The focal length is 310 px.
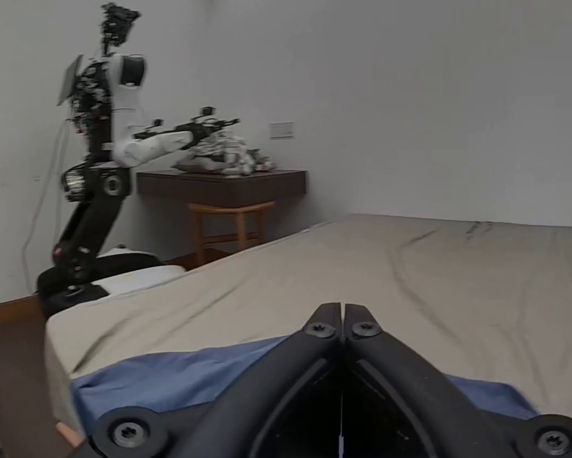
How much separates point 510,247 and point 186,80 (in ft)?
7.44

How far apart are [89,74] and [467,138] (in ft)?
5.58

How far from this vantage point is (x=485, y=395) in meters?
0.35

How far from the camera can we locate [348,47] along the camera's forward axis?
1.48m

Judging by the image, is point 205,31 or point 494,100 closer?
point 494,100

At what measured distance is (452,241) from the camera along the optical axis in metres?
1.06

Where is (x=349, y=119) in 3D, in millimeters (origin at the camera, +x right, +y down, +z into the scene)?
(333, -588, 1570)

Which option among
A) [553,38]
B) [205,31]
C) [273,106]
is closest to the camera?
[553,38]

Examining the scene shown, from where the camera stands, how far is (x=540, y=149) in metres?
1.03

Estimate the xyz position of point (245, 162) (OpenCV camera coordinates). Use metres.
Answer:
(-0.221, -0.345, 1.634)

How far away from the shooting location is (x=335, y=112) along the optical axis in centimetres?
161.3

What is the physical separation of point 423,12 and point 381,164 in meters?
0.84

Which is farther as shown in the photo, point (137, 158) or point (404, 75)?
point (404, 75)

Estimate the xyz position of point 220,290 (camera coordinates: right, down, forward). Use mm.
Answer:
(-169, 158, 790)

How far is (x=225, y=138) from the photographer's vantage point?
5.403ft

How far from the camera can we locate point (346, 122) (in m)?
1.59

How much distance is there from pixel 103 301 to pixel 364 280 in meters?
0.67

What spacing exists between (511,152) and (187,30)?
2.31 meters

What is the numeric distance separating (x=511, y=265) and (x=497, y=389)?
1.867 ft

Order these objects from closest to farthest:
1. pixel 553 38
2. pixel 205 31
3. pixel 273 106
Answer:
pixel 553 38
pixel 273 106
pixel 205 31

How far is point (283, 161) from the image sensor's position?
1893 mm

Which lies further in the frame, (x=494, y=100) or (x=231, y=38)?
(x=231, y=38)

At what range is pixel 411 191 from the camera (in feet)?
4.78
